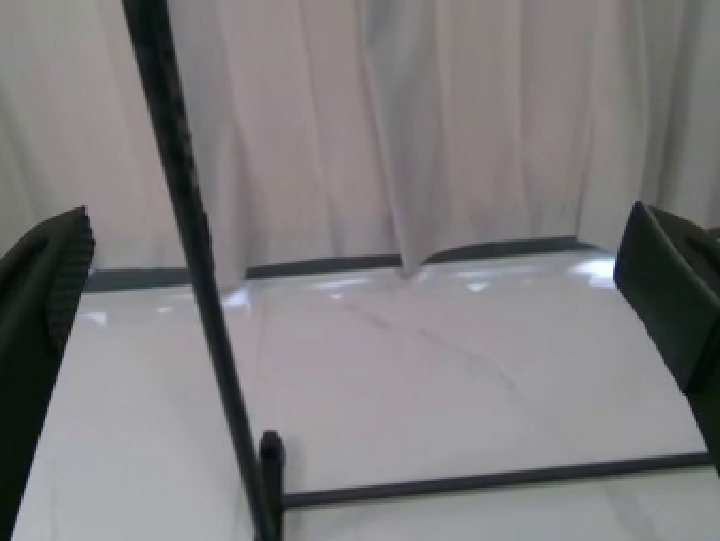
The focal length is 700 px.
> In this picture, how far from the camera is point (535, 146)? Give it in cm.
roughly 143.2cm
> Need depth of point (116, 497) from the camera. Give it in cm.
roughly 103.6cm
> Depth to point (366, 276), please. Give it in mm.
roughly 1494mm
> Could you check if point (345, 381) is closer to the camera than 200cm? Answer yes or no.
yes
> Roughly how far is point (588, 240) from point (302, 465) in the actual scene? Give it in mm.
roughly 778mm
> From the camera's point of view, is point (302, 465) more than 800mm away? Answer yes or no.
yes
